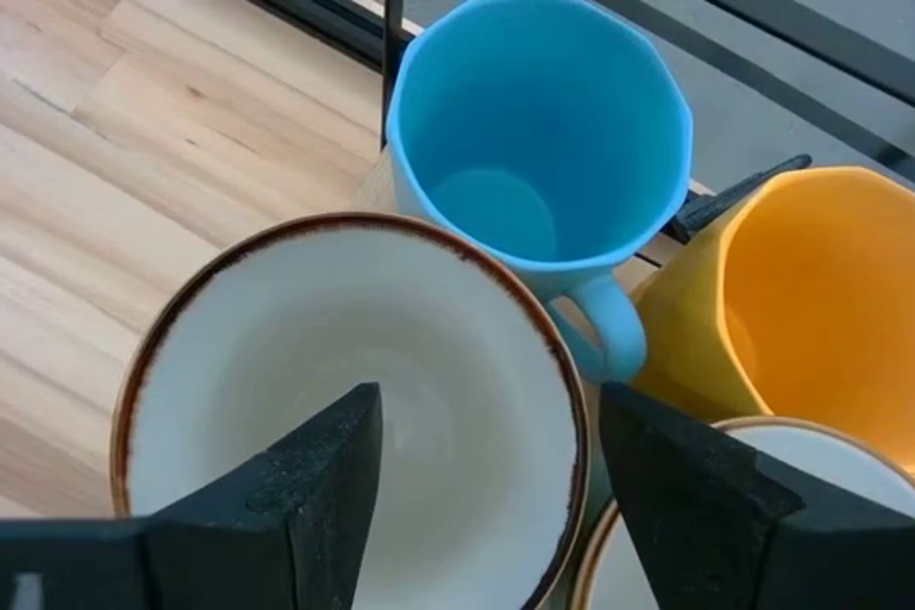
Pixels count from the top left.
[request] A person faces the camera. To push the light blue mug at column 541, row 126 toward the orange-yellow mug at column 815, row 310, which way should they slide it, their left or right?
A. left B. right
[reply] A.
[request] Of the orange-yellow mug at column 815, row 310 and the light blue mug at column 541, row 126, how many sit further right in the photo than the light blue mug at column 541, row 126: one or none?
A. none B. one
[reply] B.
